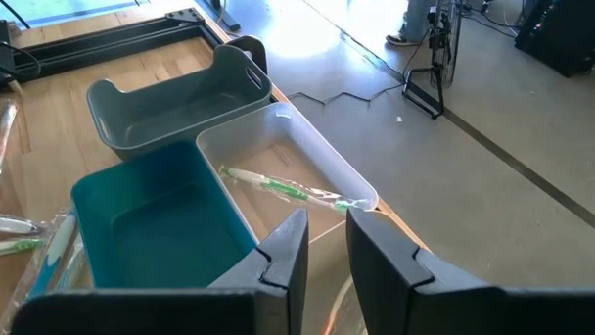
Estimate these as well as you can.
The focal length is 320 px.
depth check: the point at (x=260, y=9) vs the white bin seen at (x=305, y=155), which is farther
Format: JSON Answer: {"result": "point at (x=260, y=9)"}
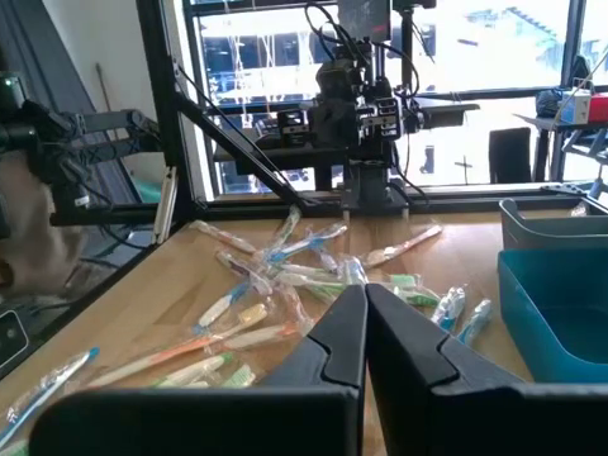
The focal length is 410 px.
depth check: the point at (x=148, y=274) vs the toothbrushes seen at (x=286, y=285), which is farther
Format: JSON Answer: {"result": "point at (x=148, y=274)"}
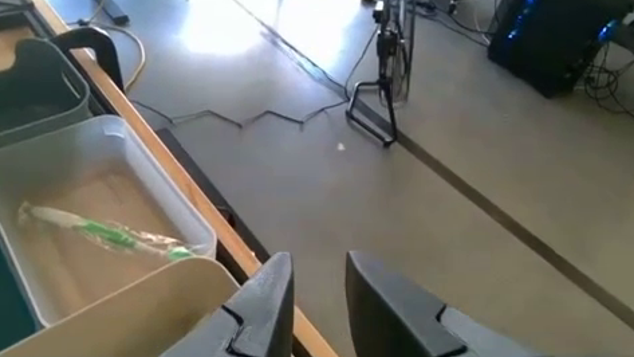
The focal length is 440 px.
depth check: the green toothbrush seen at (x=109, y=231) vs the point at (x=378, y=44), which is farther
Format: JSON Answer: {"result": "point at (x=378, y=44)"}
